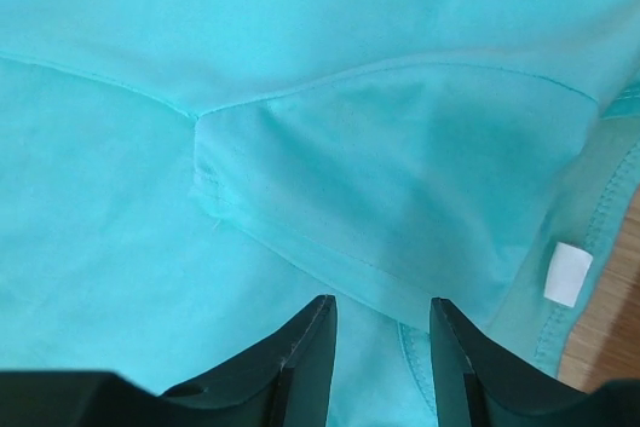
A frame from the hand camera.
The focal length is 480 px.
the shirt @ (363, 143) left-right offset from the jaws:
Left: 0.4 in
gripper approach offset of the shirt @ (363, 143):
4.0 in
